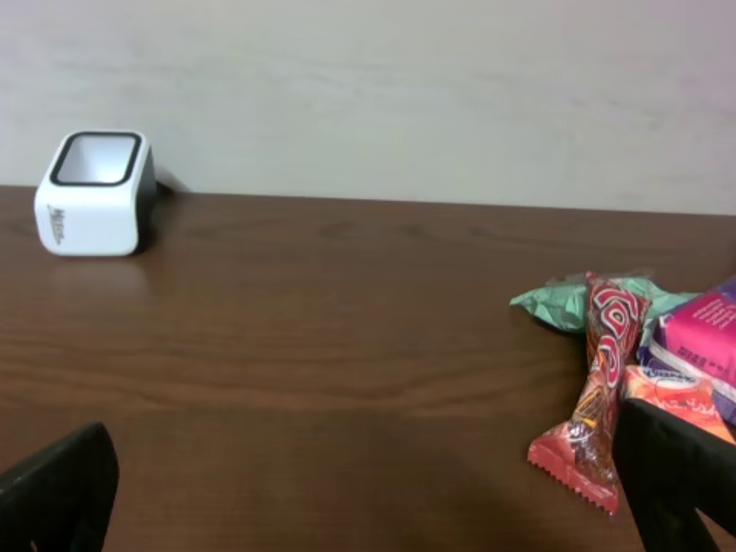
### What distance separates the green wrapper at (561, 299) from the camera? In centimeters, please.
Around 39.6 cm

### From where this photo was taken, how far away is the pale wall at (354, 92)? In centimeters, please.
Around 52.9 cm

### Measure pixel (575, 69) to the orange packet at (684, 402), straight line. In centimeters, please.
Around 37.2 cm

